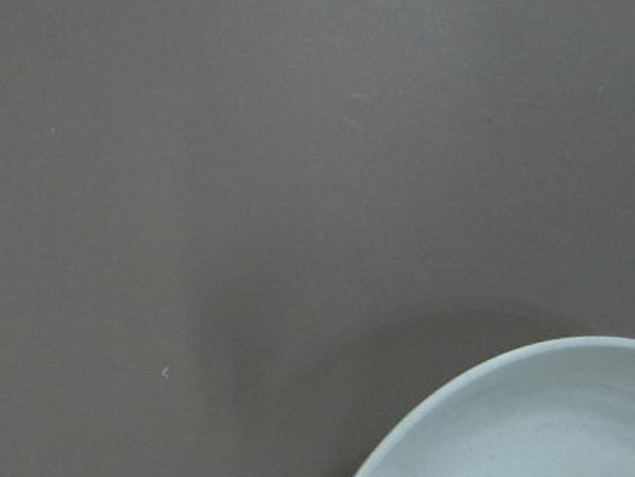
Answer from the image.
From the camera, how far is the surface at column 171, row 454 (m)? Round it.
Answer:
Estimated at 0.19 m.
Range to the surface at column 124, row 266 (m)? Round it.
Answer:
It's about 0.20 m away.
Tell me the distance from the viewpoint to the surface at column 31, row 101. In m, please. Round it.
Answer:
Roughly 0.20 m.
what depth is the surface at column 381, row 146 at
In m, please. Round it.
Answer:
About 0.22 m from the camera.
